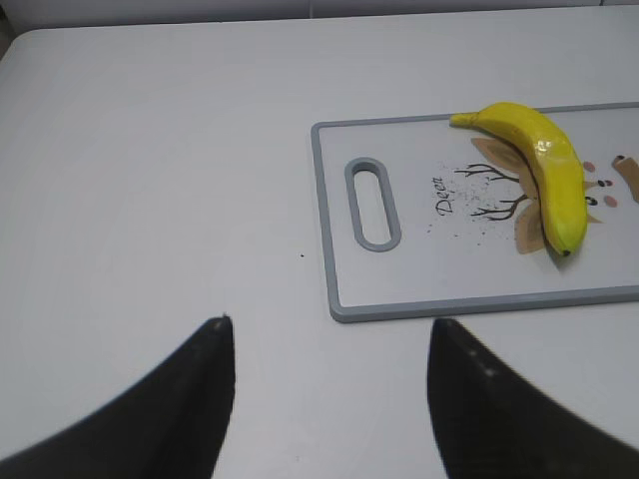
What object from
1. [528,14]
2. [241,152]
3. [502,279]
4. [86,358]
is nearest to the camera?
[86,358]

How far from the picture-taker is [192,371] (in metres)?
0.090

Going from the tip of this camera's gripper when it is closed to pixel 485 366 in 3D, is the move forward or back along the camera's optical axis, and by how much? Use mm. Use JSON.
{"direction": "back", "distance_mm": 27}

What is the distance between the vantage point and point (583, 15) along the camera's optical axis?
64.2 cm

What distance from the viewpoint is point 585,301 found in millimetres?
380

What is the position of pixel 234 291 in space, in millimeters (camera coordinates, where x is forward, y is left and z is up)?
(389, 70, -54)

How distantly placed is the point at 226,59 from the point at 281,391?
0.410 metres

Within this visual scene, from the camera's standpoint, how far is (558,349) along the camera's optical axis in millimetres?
359

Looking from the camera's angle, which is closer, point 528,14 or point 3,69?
point 3,69

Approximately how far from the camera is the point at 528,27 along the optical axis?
62.6 cm

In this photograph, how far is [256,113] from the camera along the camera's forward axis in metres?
0.526

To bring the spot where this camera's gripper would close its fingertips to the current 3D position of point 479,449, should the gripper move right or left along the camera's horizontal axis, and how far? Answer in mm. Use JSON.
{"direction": "right", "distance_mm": 25}

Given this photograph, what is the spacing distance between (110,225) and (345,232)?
207mm

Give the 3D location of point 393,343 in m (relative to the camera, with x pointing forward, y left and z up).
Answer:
(0.361, -0.052, -0.088)

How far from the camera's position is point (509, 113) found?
0.471 metres

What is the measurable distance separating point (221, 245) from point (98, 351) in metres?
0.122

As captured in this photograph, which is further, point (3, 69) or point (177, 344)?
point (3, 69)

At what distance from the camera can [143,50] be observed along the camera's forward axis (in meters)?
0.602

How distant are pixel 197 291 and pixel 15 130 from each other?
29.2 centimetres

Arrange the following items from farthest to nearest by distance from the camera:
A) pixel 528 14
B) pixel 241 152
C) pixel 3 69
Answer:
pixel 528 14, pixel 3 69, pixel 241 152

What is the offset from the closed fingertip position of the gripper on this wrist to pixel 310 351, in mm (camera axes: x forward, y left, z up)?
(238, 12, -60)

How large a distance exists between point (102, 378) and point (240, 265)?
127mm

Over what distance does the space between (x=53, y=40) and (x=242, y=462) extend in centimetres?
56.6

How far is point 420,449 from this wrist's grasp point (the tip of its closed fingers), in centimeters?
23.3

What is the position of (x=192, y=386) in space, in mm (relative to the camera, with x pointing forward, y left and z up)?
(87, 23, -29)

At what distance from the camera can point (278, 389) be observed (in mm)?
341

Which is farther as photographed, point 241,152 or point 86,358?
point 241,152
